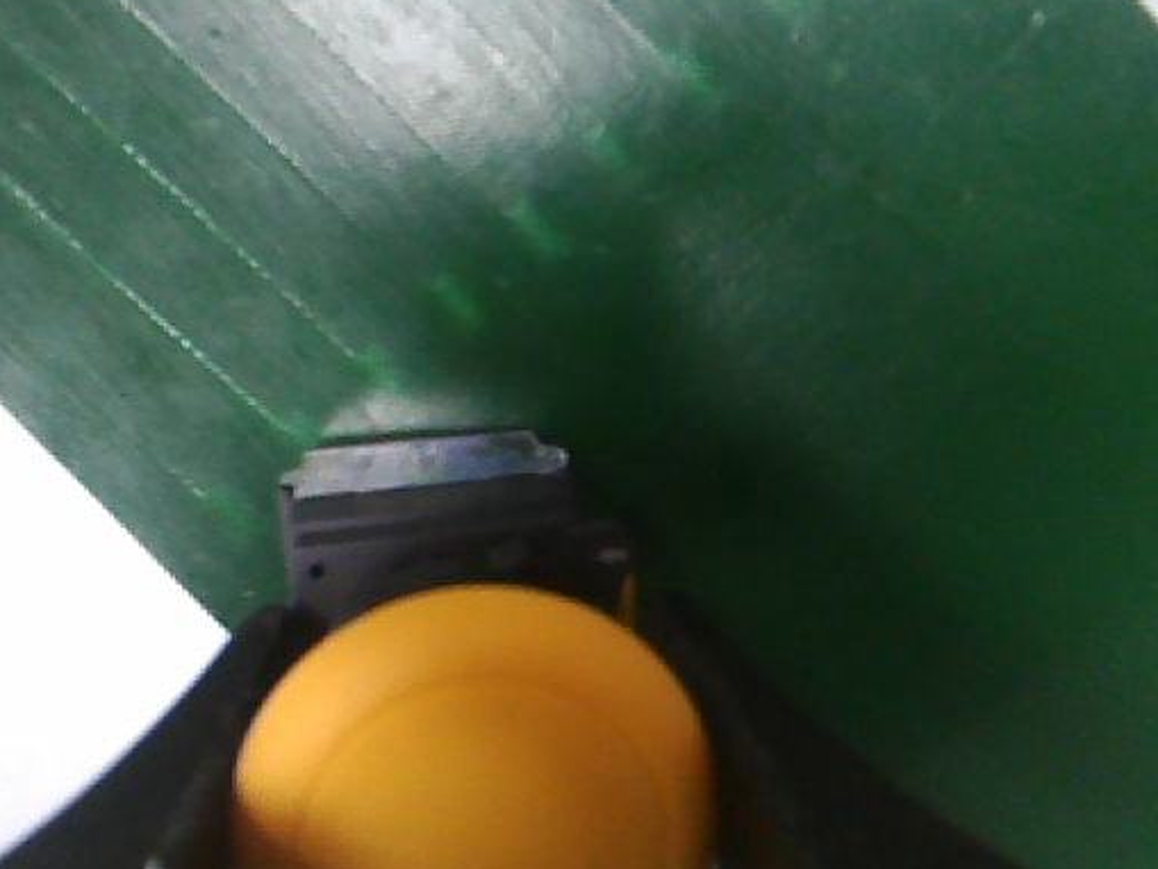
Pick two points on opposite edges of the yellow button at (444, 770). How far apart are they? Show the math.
Real size ≈ 3.5 cm
Edges: (237, 770), (708, 770)
Apparent size = 708 − 237 = 471 px
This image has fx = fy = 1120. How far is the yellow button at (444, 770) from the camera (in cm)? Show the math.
Distance = focal length × real size ÷ apparent size = 1120 × 3.5 ÷ 471 = 8.3 cm
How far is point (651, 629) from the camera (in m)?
0.105
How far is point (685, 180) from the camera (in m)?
0.146
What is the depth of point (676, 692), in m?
0.091
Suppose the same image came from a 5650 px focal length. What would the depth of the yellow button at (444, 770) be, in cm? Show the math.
Distance = focal length × real size ÷ apparent size = 5650 × 3.5 ÷ 471 = 42.0 cm
